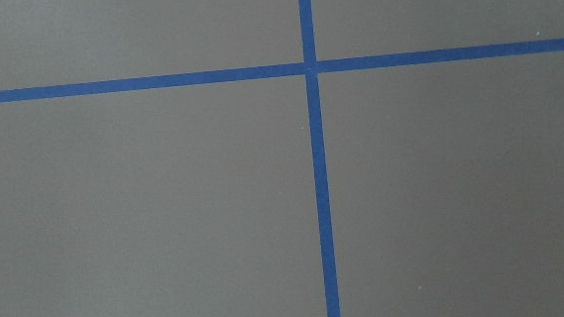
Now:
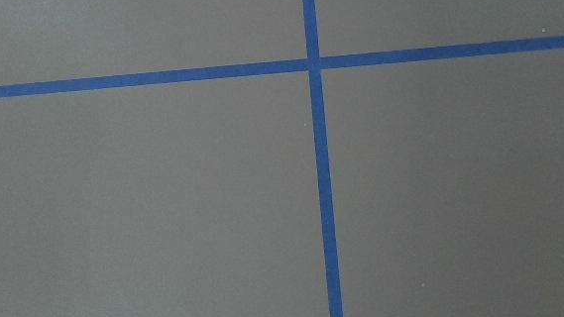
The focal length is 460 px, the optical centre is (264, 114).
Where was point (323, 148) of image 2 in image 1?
[320, 151]
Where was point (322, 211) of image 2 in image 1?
[320, 214]
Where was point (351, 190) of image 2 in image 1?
[348, 193]
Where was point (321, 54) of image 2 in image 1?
[318, 58]
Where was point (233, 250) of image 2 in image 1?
[231, 253]
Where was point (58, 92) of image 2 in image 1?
[57, 97]
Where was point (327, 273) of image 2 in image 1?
[325, 276]
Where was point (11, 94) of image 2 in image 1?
[10, 99]
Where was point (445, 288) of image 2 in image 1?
[442, 290]
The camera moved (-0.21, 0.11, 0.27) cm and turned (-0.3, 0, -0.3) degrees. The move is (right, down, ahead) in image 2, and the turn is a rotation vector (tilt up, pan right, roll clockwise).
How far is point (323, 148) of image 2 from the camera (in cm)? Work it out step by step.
Same point in image 1: (320, 151)
Lens distortion: small
Without the rotation = (320, 151) rotated by (0.3, 0, 0.3) degrees = (320, 149)
Disparity in x = 320 - 323 = -3 px, too small to triangulate
Depth ≈ 37.0 cm
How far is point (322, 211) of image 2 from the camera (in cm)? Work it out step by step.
Same point in image 1: (320, 214)
Lens distortion: small
Without the rotation = (320, 214) rotated by (0.3, 0, 0.3) degrees = (319, 212)
Disparity in x = 319 - 322 = -3 px, too small to triangulate
Depth ≈ 36.6 cm
